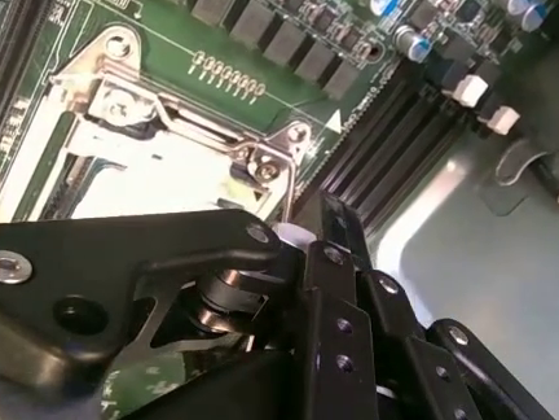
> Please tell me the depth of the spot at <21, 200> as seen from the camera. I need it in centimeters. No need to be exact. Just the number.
14
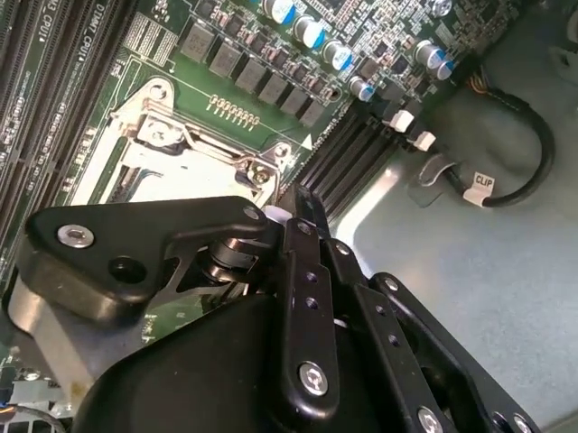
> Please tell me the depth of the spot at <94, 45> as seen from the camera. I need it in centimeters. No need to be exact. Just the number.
11
